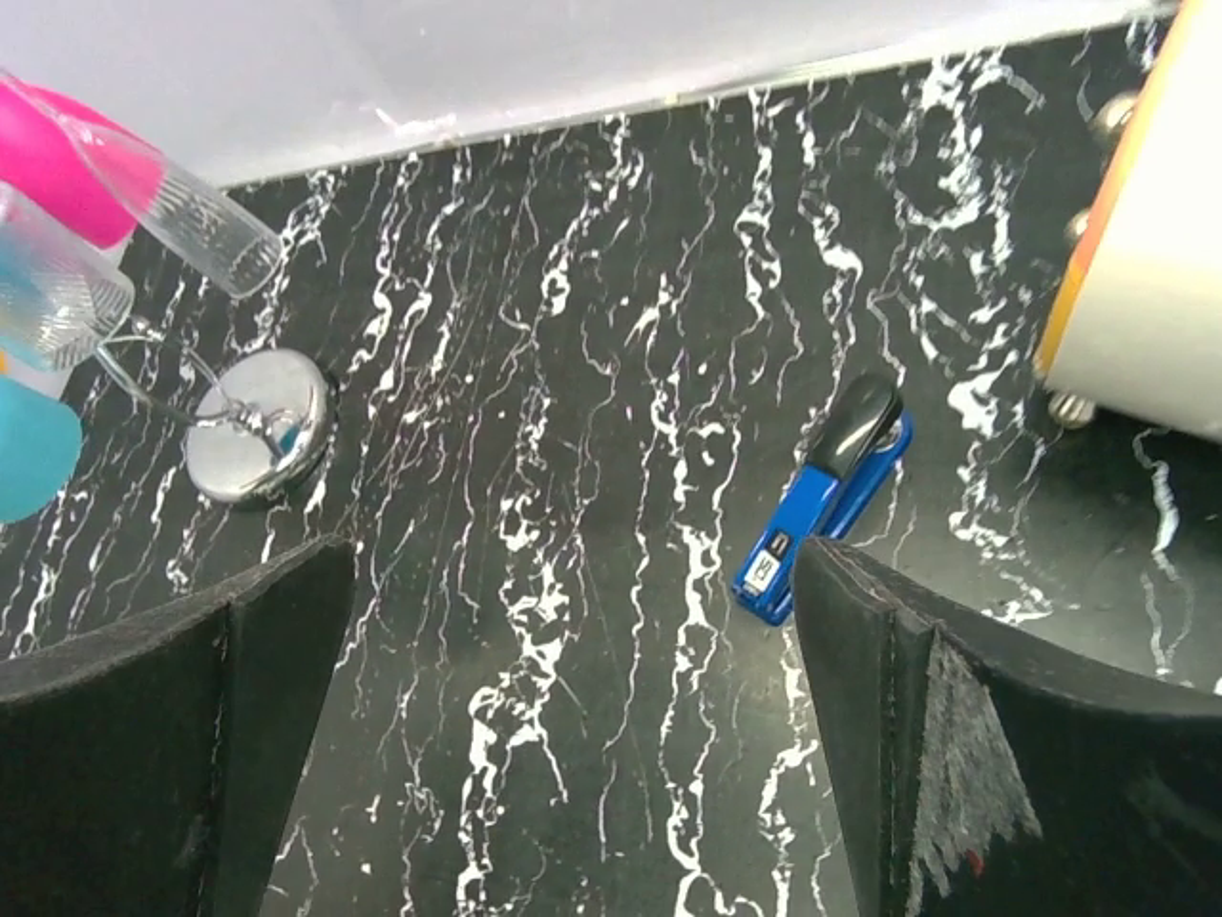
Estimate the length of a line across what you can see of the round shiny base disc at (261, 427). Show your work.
True size ≈ 13.8 cm
Opposite edges: (199, 490), (318, 371)
Size in pixels = √((318 - 199)² + (490 - 371)²) = 168 px
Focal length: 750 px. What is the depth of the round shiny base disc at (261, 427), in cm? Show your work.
Depth = focal length × true size / size in pixels = 750 × 13.8 / 168 = 61.6 cm
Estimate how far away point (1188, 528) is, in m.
0.38
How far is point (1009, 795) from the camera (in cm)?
7.4
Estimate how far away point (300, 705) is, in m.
0.12
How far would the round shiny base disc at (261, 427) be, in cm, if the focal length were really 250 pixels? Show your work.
Depth = focal length × true size / size in pixels = 250 × 13.8 / 168 = 20.5 cm
